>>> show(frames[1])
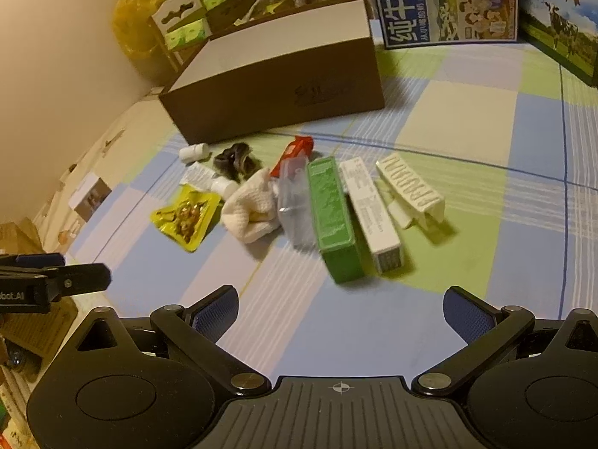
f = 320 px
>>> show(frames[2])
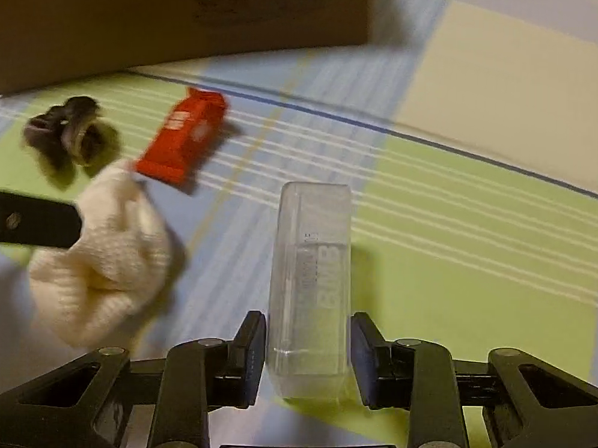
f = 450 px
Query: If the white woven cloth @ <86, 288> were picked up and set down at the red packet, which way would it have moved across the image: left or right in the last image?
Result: Right
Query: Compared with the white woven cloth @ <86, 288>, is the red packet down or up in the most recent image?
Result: Up
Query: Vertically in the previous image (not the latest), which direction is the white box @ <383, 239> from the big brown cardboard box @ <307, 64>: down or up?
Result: Down
